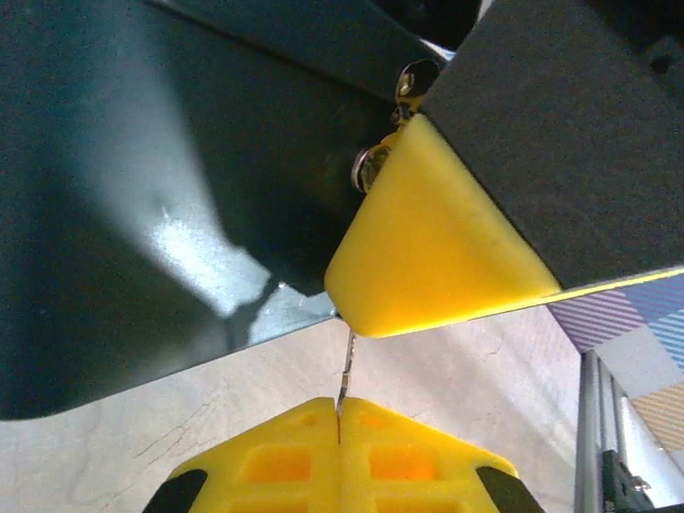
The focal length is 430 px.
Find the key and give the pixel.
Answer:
(345,375)

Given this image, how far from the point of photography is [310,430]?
0.249ft

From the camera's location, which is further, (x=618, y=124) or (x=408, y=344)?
(x=408, y=344)

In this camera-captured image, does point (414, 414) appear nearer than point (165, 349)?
No

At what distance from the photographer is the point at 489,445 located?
28.3 cm

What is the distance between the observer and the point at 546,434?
0.355 metres

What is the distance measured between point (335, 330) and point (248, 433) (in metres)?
0.163

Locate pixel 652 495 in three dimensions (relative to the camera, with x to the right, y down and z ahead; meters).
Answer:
(0.327, 0.252, 0.453)

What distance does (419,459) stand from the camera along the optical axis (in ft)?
0.235

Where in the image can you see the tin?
[146, 181]

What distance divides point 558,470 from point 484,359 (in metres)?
0.100

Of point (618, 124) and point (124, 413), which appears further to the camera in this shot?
point (124, 413)

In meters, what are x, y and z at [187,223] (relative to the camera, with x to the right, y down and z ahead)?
(-0.026, -0.005, 0.071)

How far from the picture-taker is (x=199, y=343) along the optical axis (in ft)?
0.266

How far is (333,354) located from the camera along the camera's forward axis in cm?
22.5

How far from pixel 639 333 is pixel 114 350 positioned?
682 millimetres

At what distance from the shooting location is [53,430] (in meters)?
0.123

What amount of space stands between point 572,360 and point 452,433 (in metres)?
0.324

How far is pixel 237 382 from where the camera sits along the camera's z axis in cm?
17.5
